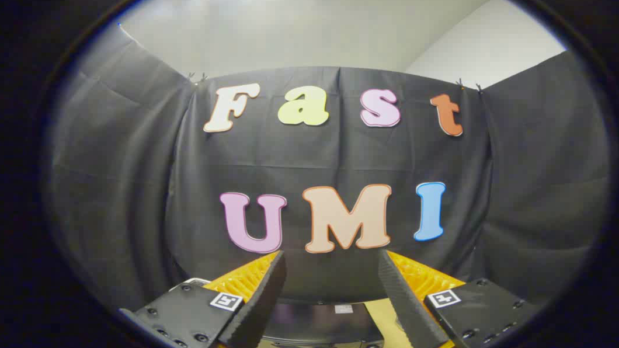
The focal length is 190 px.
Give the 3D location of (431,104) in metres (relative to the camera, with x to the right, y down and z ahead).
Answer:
(0.680, -0.471, 0.867)

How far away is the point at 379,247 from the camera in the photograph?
72.1 centimetres

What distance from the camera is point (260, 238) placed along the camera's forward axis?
76.3 centimetres

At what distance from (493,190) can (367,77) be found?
3.423 feet

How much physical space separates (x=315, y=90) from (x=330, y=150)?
1.322 feet

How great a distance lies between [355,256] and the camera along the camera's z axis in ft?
2.356

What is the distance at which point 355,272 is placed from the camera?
700 mm

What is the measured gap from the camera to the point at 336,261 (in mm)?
718

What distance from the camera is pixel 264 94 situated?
3.066 ft

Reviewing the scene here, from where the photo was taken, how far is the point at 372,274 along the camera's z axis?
0.691 meters

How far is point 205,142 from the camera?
885 mm

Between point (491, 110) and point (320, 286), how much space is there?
156.1 centimetres

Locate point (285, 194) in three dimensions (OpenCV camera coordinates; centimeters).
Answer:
(-10.1, 9.7, 80.0)

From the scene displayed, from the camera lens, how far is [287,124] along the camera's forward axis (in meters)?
0.878

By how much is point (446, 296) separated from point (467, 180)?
1031 millimetres

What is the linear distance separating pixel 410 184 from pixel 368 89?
0.618m

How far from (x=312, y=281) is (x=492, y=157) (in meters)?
1.252

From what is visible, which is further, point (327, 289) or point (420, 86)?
point (420, 86)

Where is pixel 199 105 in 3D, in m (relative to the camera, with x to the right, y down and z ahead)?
(-0.679, -0.466, 0.945)

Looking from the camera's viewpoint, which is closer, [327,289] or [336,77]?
[327,289]
